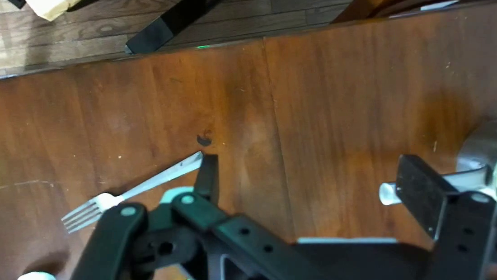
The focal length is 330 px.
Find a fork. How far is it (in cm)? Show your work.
Location: (136, 192)
Opposite edges: (64, 225), (203, 153)
Apparent size = √((203 - 64)² + (225 - 153)²) = 157 px
Physical size ≈ 19.7 cm
Depth = focal length × physical size / apparent size = 330 × 19.7 / 157 = 41.4 cm
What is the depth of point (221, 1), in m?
1.140
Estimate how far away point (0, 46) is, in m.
1.139
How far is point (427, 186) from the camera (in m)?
0.133
